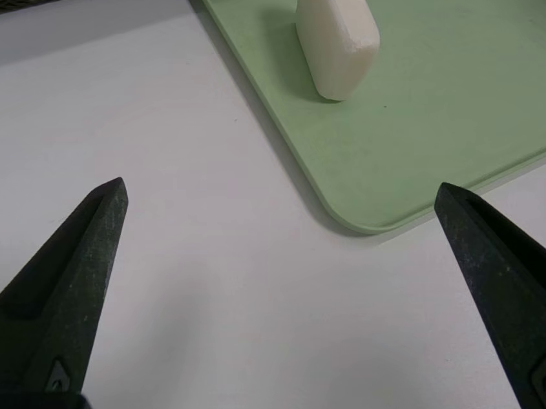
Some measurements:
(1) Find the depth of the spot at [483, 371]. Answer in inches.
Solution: 9.7 in
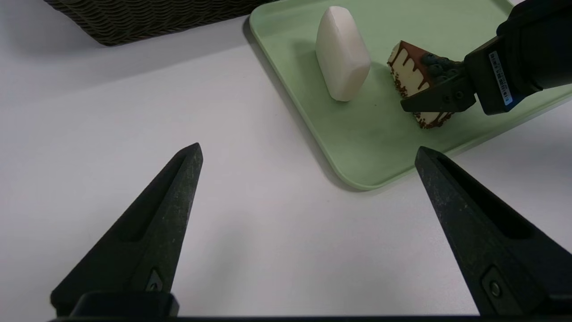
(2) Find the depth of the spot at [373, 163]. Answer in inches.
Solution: 11.4 in
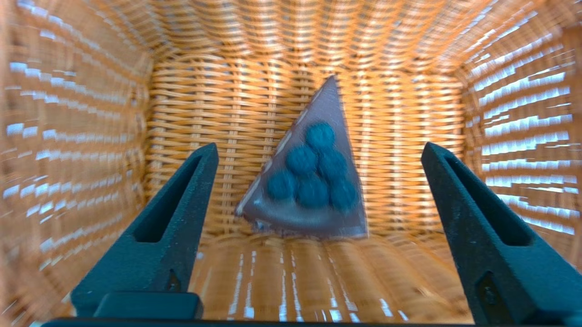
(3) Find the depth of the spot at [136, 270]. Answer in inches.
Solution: 2.5 in
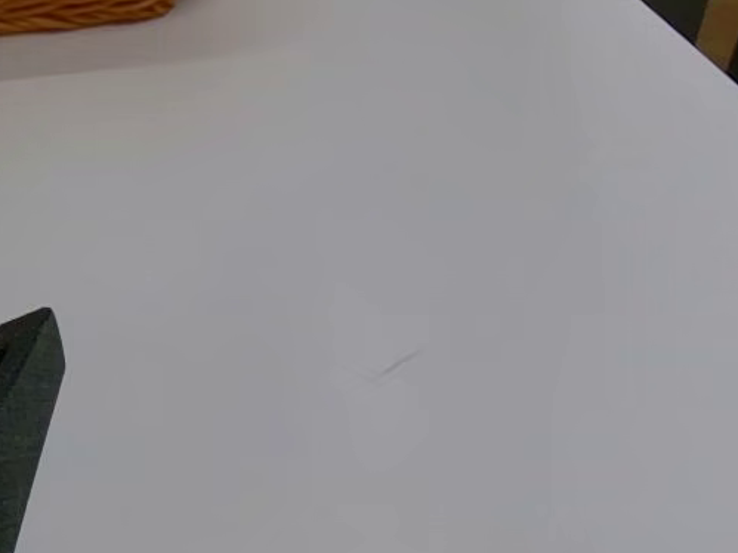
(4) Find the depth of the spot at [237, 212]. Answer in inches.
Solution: 13.4 in
